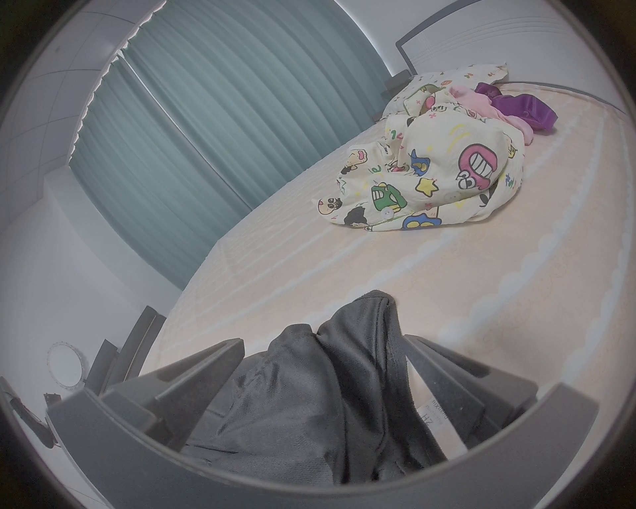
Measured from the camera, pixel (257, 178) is 137 centimetres away.
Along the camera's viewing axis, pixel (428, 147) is 13 centimetres out.
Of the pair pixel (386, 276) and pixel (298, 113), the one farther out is pixel (298, 113).
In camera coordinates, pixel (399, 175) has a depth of 17 centimetres.
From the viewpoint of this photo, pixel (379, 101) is 111 centimetres away.
